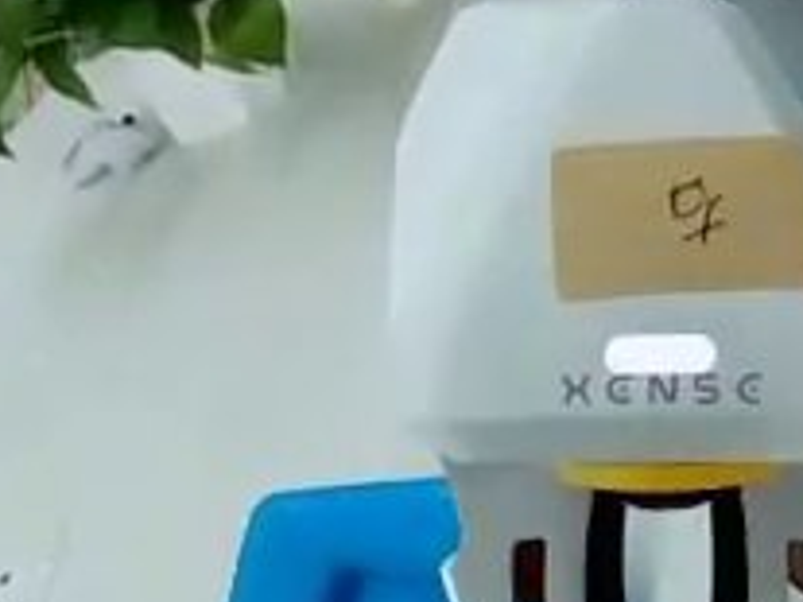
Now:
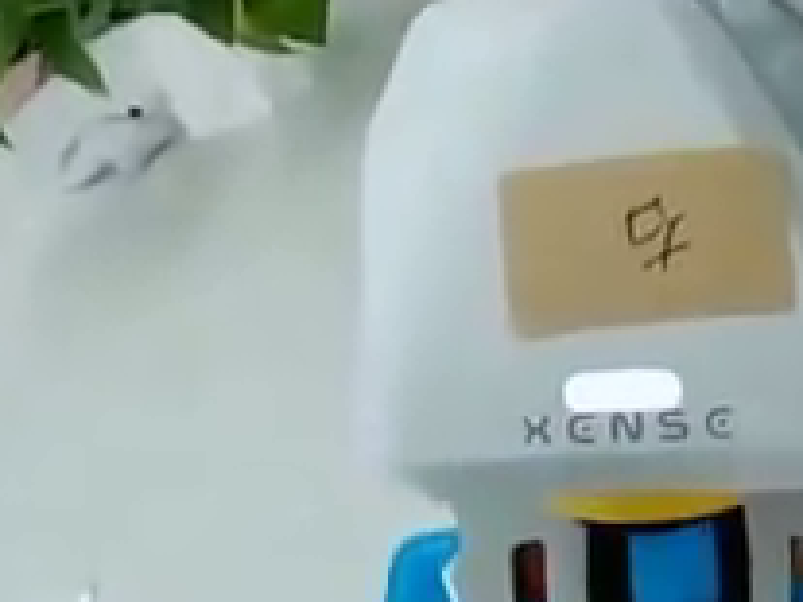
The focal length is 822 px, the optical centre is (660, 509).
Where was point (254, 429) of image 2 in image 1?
[197, 411]
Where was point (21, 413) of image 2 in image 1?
[20, 391]
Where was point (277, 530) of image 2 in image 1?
[204, 494]
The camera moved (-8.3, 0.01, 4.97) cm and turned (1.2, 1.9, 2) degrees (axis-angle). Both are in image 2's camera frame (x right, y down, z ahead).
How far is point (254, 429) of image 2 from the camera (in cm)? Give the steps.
Match in image 1: (197, 411)
Lens distortion: too large to triangulate
Estimated depth ≈ 33.4 cm
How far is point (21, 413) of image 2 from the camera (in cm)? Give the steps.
Match in image 1: (20, 391)
Lens distortion: too large to triangulate
Estimated depth ≈ 37.6 cm
